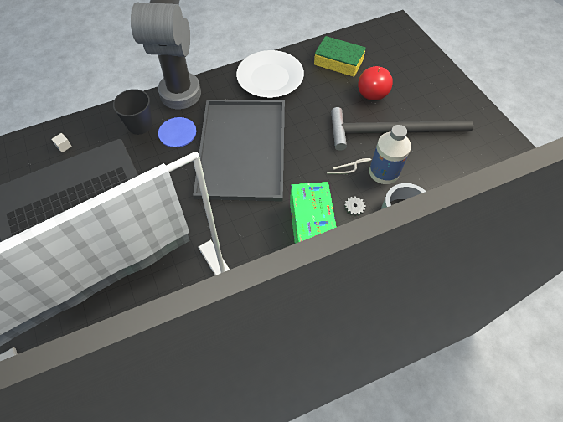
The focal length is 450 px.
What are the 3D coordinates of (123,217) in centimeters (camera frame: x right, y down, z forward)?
(-19.7, 0.8, 54.8)

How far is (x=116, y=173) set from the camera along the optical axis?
993 mm

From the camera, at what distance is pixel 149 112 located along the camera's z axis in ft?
3.40

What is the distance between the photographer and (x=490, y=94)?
2.23 metres

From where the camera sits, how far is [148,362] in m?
0.39

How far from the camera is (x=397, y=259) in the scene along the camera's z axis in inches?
17.73

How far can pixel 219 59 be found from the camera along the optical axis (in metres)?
2.34

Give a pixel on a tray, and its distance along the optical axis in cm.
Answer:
[242, 150], 104.4 cm

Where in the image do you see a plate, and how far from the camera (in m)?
(270,74), 1.173 m

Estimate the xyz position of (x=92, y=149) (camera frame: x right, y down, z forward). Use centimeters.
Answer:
(-44.4, -14.5, 102.7)

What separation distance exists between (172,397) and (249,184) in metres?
0.55

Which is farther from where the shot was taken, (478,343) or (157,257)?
(478,343)

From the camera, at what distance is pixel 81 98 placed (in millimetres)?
2182

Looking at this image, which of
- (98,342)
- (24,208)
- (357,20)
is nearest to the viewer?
(98,342)

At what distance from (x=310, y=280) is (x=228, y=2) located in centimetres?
255.0

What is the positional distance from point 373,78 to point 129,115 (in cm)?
57.4

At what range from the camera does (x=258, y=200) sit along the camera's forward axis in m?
0.98

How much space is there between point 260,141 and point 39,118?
5.143 ft

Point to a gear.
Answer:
(354, 209)

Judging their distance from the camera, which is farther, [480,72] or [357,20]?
[357,20]
